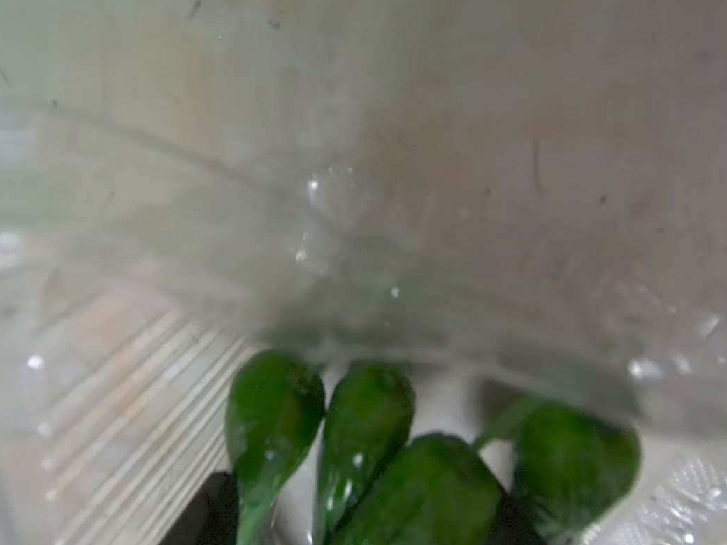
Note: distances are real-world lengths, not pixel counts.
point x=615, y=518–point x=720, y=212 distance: 72 mm
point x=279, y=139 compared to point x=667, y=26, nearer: point x=667, y=26
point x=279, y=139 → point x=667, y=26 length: 65 mm
